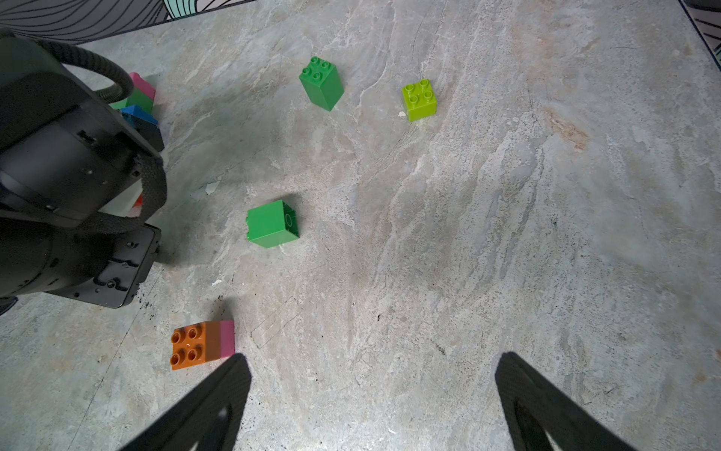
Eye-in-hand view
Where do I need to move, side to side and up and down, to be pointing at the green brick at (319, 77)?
0.057 meters left; 0.097 meters up
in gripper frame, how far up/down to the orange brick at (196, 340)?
0.098 meters down
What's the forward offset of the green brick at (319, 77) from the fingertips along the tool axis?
approximately 0.263 meters
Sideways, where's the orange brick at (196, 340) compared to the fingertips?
0.152 meters left
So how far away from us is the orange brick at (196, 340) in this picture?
approximately 0.222 meters
